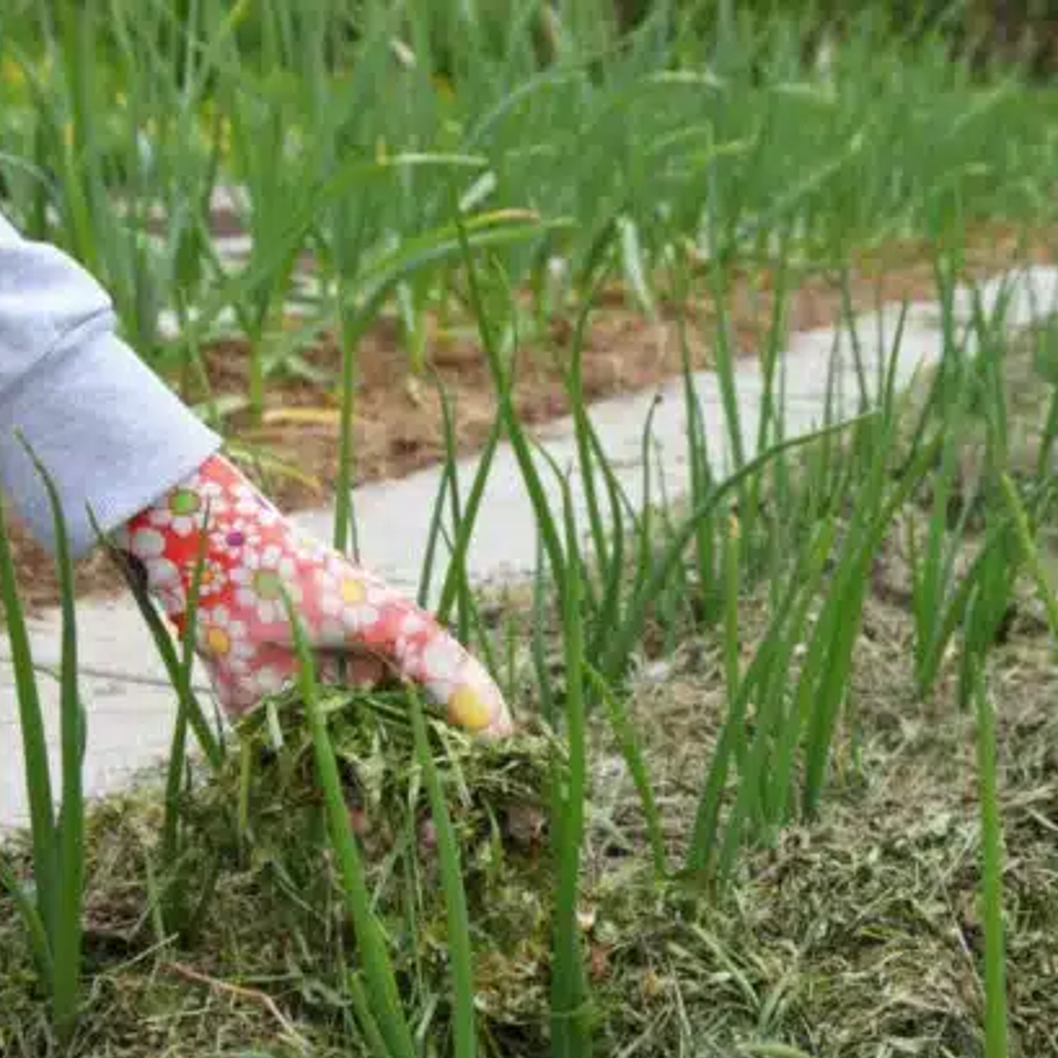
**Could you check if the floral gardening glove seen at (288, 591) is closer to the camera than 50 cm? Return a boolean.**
False

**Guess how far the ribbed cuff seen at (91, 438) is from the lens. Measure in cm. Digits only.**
117.9

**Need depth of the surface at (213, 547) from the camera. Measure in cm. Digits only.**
120.0

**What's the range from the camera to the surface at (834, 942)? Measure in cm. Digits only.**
119.8

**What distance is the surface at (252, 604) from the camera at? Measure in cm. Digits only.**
119.8

